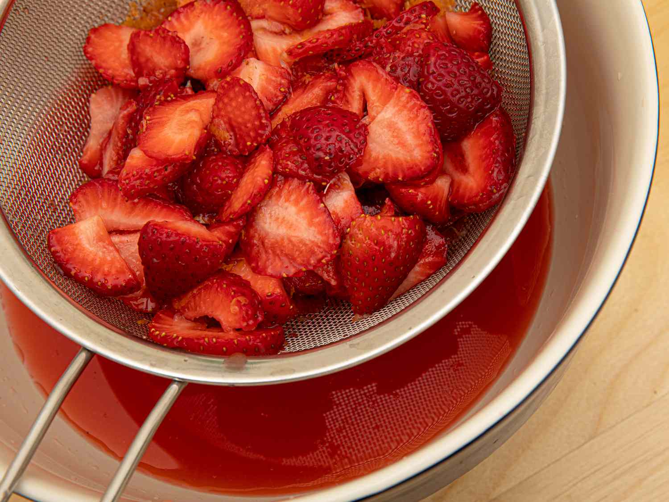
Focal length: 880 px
Input: How long would the strawberry at (211,337) be if I held it up to a ruler?
Output: 4.0 cm
